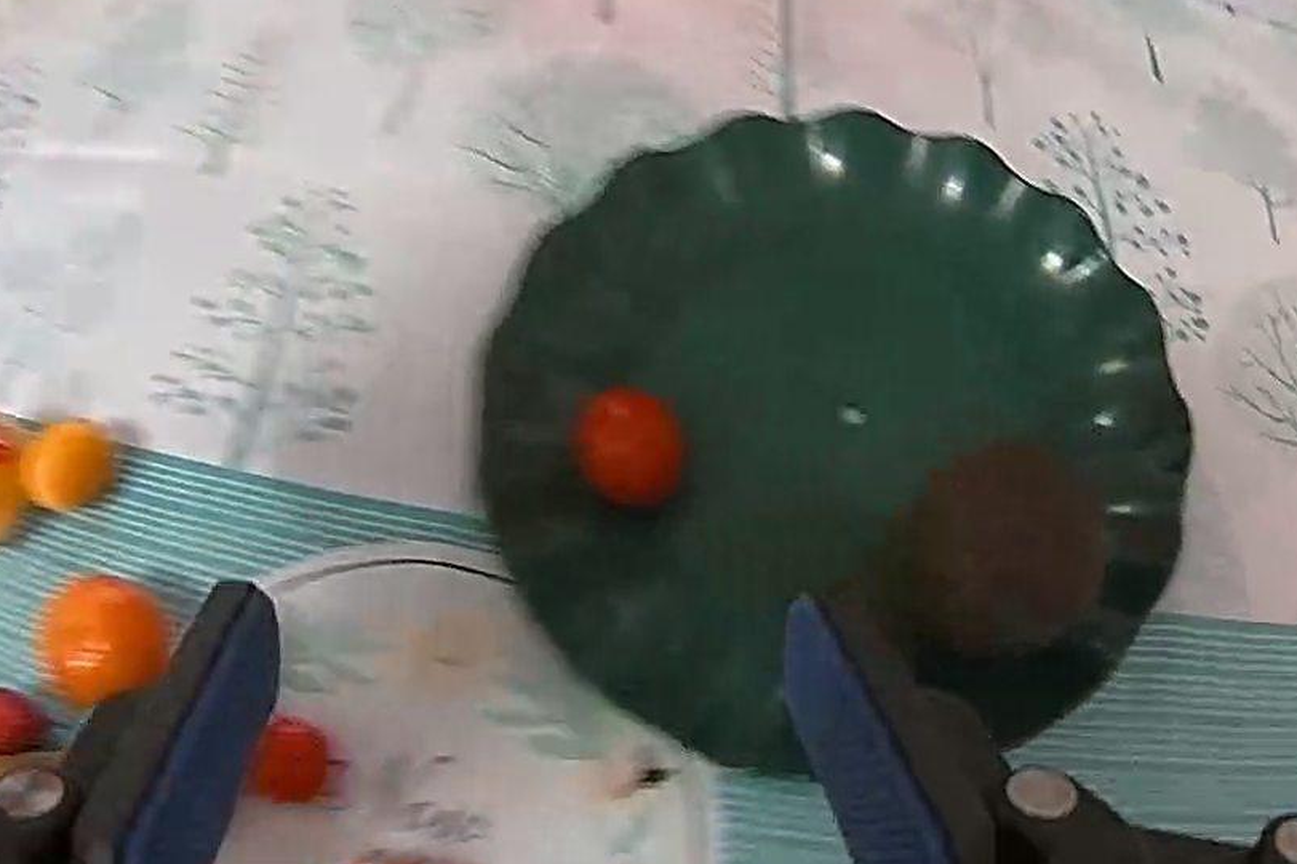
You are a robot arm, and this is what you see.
the dark green scalloped plate at x=850, y=282 distance to camera (inches):
13
est. distance the dark rough avocado at x=1001, y=554 to the red tomato at x=629, y=445 (inches):
5
distant one of the dark rough avocado at x=1001, y=554, the red tomato at x=629, y=445:
red tomato
